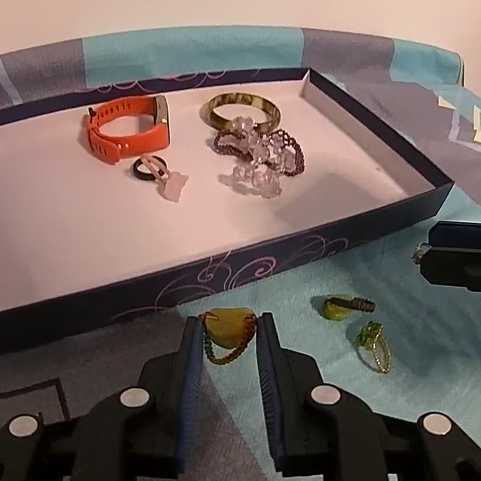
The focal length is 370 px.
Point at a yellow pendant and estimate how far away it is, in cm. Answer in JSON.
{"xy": [224, 326], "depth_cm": 12.3}
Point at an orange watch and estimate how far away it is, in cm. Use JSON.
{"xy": [111, 150], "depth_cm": 22.7}
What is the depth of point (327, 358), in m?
0.159
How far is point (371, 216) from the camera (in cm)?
18.9
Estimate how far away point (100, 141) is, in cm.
22.7
